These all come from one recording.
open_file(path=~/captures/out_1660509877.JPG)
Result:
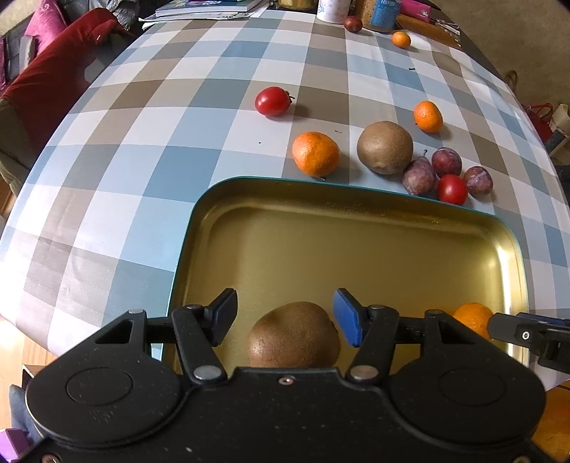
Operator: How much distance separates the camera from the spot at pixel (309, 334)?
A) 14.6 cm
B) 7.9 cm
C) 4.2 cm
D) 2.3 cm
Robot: A
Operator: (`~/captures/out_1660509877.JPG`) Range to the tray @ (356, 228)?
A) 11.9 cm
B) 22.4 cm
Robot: B
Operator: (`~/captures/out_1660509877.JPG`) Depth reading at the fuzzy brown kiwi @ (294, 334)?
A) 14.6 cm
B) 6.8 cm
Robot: A
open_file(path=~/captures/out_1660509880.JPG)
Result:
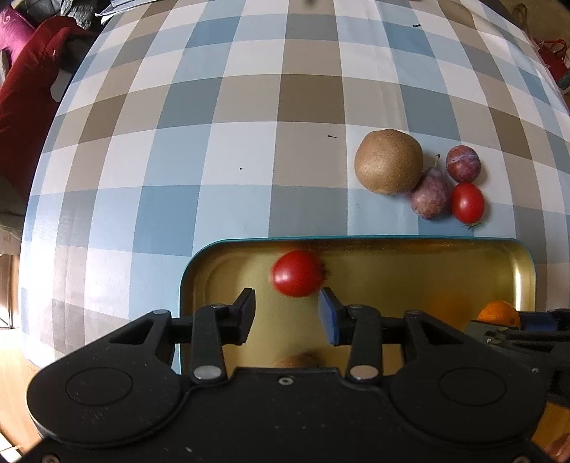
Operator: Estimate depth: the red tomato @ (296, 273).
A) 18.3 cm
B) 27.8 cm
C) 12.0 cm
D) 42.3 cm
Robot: A
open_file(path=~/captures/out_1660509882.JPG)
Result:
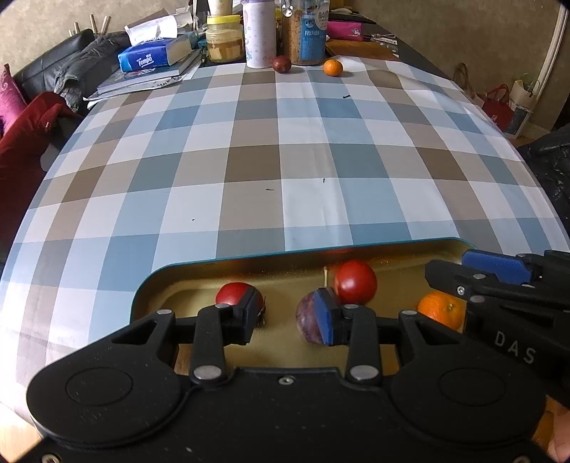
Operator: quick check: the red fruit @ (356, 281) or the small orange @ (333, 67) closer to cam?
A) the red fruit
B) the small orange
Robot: A
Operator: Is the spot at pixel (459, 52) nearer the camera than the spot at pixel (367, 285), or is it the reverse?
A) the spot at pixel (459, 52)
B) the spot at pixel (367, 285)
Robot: B
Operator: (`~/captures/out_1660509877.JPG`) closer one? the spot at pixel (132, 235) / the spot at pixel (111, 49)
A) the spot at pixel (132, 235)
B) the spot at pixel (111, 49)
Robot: A
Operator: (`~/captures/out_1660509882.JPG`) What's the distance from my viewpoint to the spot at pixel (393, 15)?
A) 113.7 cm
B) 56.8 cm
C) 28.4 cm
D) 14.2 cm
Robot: A
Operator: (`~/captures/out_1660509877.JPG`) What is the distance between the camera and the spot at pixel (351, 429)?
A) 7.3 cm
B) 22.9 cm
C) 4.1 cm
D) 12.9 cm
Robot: C
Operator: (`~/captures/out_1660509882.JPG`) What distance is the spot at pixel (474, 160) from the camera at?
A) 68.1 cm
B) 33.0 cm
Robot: B
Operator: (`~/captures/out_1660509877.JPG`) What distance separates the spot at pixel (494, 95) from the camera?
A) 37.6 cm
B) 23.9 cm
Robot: A
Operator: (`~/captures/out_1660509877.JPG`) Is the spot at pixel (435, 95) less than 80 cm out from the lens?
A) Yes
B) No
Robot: A
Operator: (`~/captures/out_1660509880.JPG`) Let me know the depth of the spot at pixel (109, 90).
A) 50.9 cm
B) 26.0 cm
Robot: B
